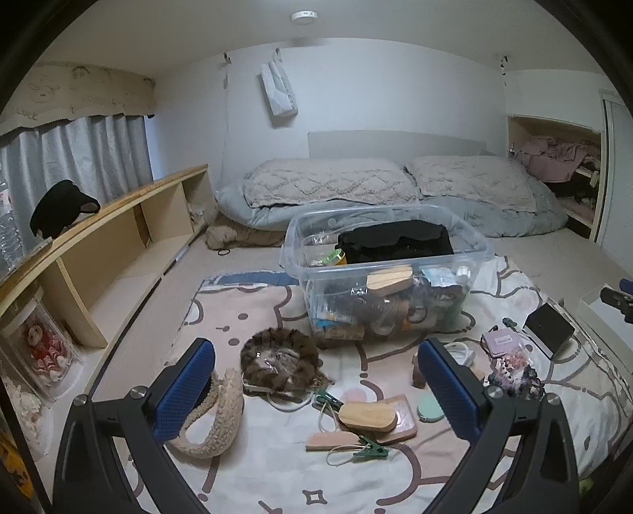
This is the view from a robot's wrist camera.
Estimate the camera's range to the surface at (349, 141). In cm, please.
115.8 cm.

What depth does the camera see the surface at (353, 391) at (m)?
0.372 m.

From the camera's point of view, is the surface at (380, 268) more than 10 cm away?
Yes.

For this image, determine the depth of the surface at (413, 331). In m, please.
0.477 m.

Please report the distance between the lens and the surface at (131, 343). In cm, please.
46.3 cm.

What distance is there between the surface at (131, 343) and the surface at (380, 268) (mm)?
596 mm.

